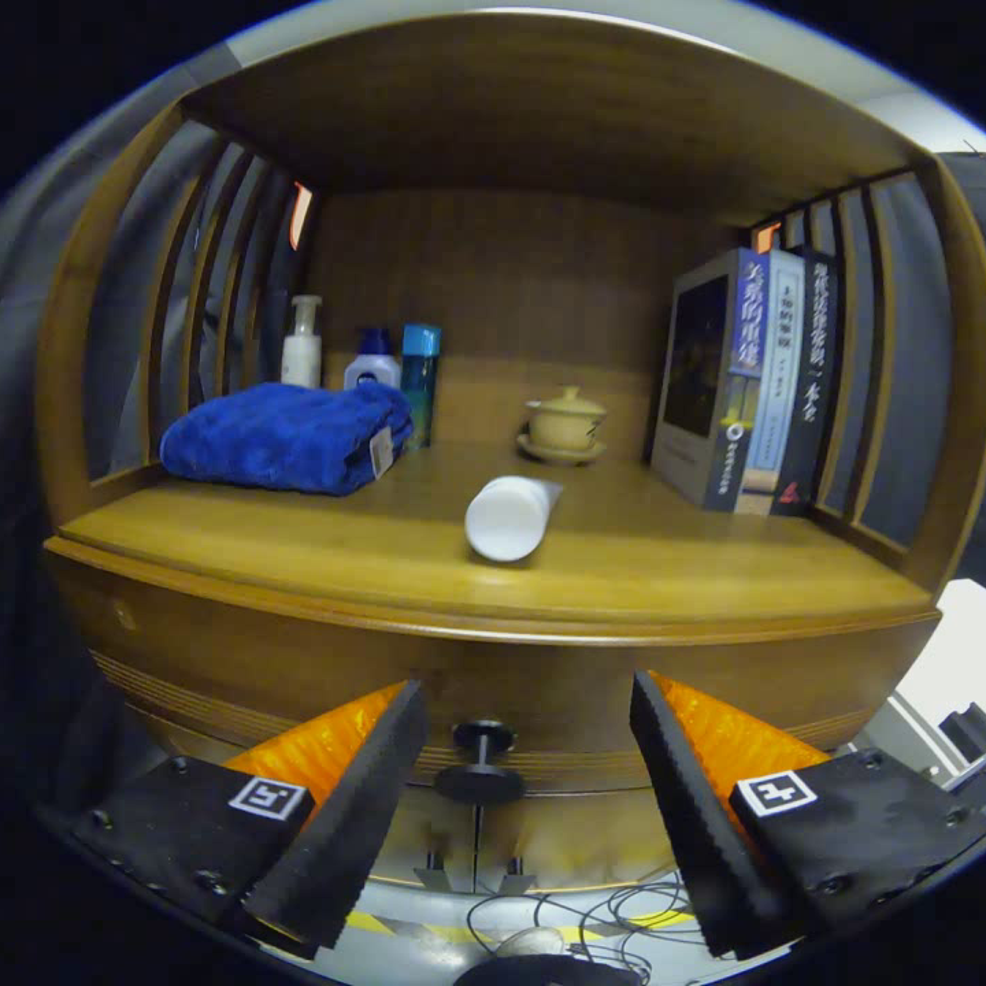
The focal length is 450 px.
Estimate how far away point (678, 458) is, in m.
0.416
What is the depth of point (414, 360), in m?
0.439
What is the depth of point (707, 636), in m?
0.186
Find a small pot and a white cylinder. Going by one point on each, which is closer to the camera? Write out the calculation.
Small pot: at (564, 415), depth ~ 43.8 cm
White cylinder: at (515, 501), depth ~ 20.7 cm
Comparison: 20.7 < 43.8
Answer: white cylinder
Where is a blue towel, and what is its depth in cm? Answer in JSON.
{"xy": [278, 436], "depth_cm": 27.0}
